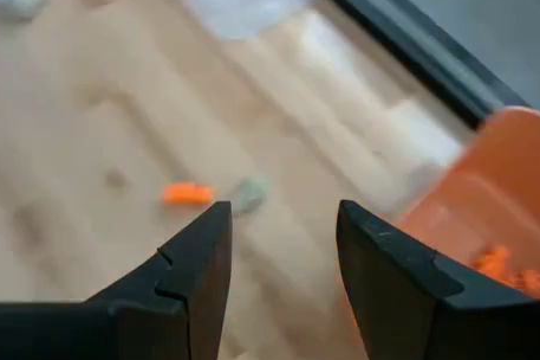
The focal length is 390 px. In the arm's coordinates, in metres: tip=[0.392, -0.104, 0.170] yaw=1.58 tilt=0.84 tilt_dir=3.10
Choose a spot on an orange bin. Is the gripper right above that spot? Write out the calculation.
Orange bin: at (514, 198)
Going straight down, the gripper lands at: (257, 303)
Error right in the image ≈ 0.209 m
Error up in the image ≈ 0.081 m
Image right, in the arm's axes = (cos(yaw), sin(yaw)) = (cos(1.58), sin(1.58)) = (-0.009, 1.000)
Image up, in the arm's axes = (-sin(yaw), cos(yaw)) = (-1.000, -0.009)
Move = error right × image right + error up × image up = 0.209 × (-0.009, 1.000) + 0.081 × (-1.000, -0.009) = (-0.083, 0.208) m
New position = tip + move = (0.392, -0.104) + (-0.083, 0.208) = (0.309, 0.104) m
Length of the move = √((-0.083)² + 0.208²) = 0.224 m
Lined up (within 0.02 m)? 0.224 ≥ 0.02, so no
